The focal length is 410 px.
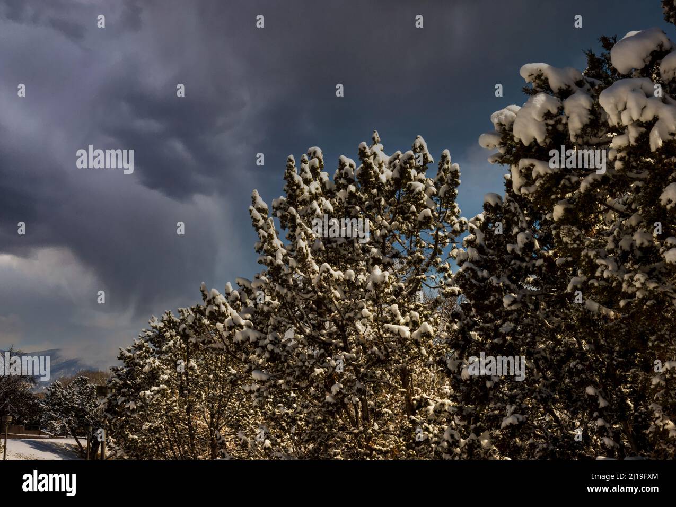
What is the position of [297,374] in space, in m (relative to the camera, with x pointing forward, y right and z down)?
(10.80, -1.07, 3.18)

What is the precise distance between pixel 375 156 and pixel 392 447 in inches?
333

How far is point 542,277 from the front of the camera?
30.5ft

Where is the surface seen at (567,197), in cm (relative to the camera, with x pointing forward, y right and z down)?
(702, 393, -96)

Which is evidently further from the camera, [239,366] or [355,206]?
[239,366]

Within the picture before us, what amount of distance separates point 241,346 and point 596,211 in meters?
9.07

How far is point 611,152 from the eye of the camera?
18.0ft

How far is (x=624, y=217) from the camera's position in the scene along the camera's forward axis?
6.79 m

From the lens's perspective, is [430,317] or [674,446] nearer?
[674,446]

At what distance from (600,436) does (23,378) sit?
68432mm

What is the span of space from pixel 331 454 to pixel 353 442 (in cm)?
86

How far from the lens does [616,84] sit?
16.9 feet

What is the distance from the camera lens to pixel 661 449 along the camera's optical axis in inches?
265

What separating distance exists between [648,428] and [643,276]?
4.02 metres

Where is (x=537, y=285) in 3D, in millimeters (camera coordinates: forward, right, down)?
(9917, 4823, 764)

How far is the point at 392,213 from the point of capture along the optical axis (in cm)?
1276

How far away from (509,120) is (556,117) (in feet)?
2.85

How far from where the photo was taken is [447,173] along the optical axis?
1213 centimetres

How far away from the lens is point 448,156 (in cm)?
1230

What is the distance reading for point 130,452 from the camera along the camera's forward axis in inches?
897

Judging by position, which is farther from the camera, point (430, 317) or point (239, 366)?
point (239, 366)
